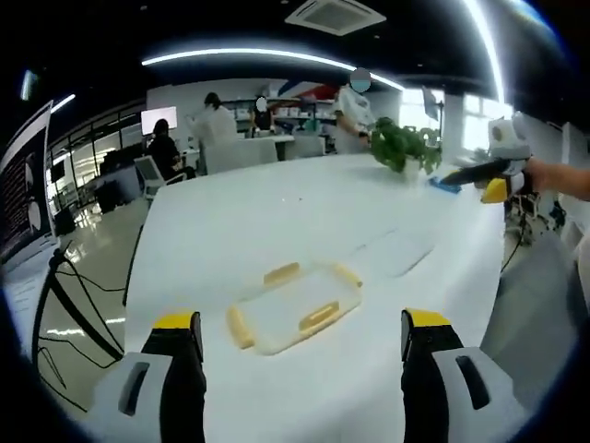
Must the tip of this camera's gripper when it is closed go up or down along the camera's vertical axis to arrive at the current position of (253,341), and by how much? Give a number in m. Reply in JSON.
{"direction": "down", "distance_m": 0.100}

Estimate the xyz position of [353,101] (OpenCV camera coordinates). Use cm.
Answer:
(46.5, -105.8, 145.8)

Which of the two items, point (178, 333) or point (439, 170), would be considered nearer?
point (178, 333)

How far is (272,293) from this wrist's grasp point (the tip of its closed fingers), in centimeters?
17.7

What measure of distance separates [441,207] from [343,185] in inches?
15.52

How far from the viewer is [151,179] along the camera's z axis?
167.4cm

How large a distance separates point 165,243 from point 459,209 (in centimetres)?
95.2

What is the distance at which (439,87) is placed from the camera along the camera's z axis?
3030mm

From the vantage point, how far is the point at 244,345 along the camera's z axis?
20.1cm

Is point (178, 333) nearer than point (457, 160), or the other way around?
point (178, 333)

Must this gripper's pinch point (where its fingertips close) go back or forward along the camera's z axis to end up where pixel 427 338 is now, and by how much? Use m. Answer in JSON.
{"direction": "back", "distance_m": 0.058}

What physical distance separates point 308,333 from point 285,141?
11.066 feet

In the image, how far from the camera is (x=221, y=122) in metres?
1.95

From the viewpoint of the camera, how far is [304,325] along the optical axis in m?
0.21

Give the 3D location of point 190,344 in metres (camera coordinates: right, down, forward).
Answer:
(-0.050, 0.056, 0.065)

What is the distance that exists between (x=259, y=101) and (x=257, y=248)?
432.6 cm

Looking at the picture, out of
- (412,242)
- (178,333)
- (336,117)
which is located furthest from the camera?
(336,117)

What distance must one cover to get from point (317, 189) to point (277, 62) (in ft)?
15.39

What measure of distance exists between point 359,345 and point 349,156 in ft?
4.47

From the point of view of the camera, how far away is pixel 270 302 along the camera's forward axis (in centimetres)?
26.9

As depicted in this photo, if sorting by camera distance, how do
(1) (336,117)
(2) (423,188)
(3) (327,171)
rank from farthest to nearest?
(1) (336,117) → (3) (327,171) → (2) (423,188)

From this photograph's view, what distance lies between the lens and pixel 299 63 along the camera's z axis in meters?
3.66

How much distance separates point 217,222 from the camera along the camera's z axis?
0.49 metres

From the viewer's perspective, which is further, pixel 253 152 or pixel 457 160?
pixel 457 160

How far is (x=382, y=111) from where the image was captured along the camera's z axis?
190.66 inches

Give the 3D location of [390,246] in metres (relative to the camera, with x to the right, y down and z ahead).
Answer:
(0.191, 0.054, 0.385)

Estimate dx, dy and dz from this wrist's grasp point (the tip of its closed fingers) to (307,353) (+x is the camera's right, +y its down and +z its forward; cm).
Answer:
(1.0, 10.8, 7.2)
